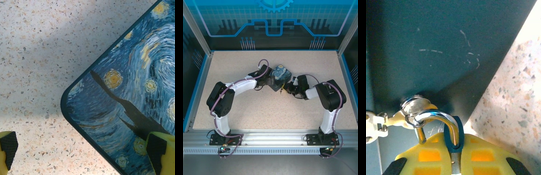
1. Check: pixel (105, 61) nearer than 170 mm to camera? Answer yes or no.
Yes
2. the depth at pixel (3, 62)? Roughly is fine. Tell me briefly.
From where the picture was taken, pixel (3, 62) is about 156 mm away.
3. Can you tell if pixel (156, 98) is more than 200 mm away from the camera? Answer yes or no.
No
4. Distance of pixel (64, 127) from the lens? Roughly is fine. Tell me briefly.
Pixel (64, 127) appears at a camera distance of 158 mm.
